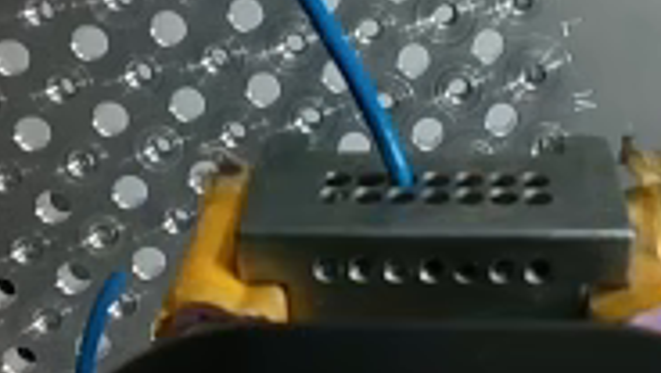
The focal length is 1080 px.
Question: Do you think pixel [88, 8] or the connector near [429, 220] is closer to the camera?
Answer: the connector near [429, 220]

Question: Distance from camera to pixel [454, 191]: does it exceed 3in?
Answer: yes

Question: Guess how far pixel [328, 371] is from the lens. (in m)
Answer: 0.087m

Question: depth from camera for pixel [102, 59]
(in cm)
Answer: 28.7cm

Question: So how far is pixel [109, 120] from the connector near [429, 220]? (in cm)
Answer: 18.5cm

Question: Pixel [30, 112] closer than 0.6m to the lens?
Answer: yes

